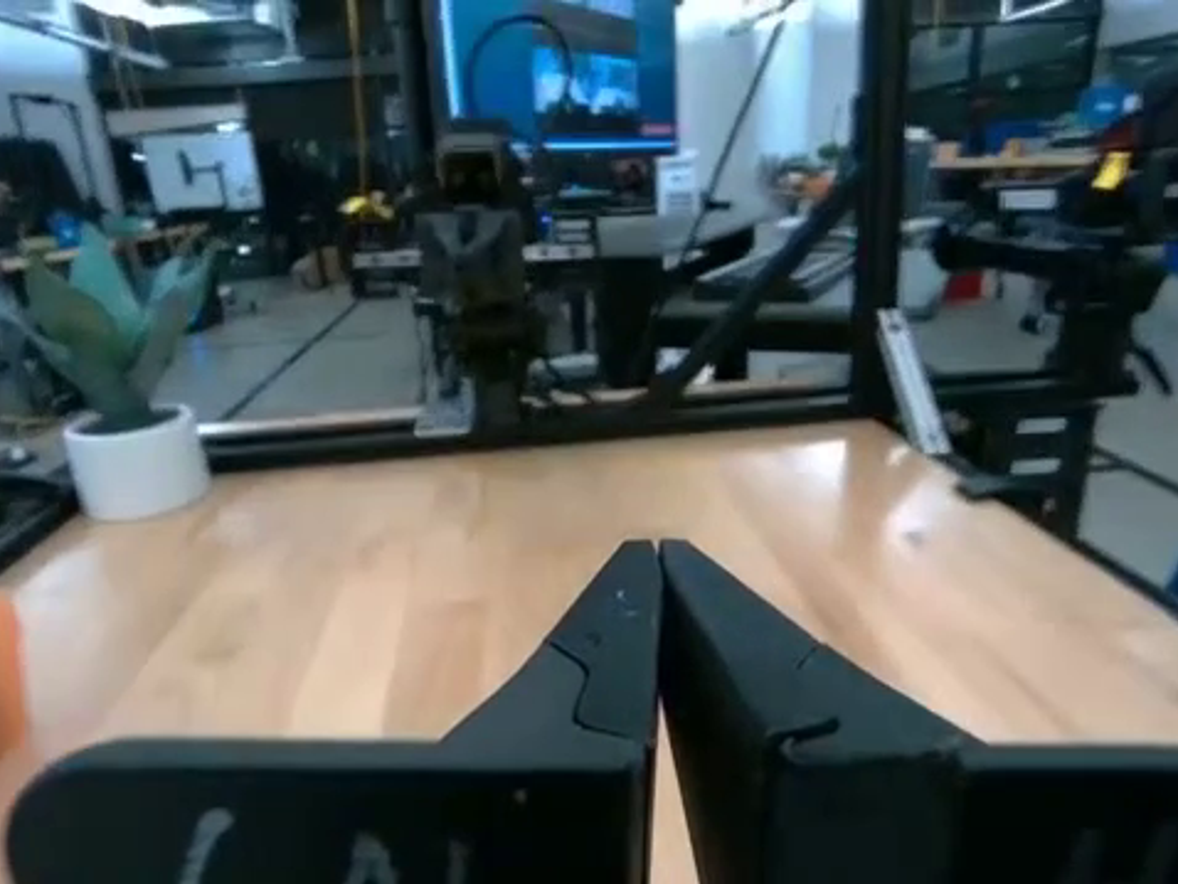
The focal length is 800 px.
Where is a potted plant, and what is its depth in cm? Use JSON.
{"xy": [109, 328], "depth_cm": 62.8}
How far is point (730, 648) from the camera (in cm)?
7.4
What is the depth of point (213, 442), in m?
0.802
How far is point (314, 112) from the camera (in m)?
5.730
